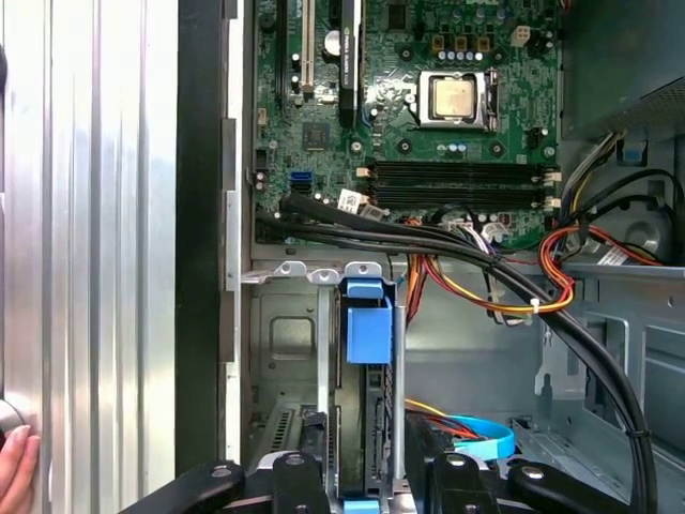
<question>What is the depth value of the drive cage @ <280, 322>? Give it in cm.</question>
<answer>approx. 35.3 cm</answer>
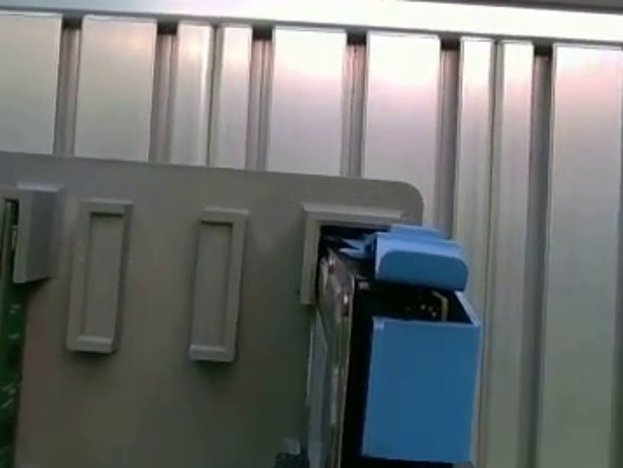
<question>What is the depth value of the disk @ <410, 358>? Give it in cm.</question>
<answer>approx. 12.2 cm</answer>
